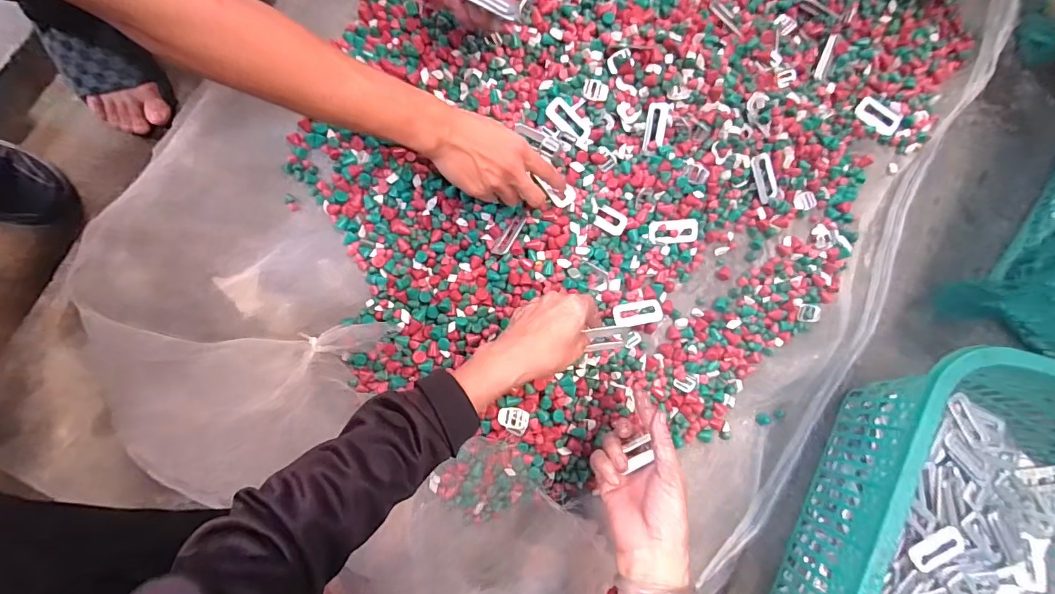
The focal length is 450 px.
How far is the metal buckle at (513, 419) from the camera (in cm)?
49.5
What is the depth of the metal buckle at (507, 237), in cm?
52.5
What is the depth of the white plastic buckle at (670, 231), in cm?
54.1
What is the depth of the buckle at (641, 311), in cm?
53.2
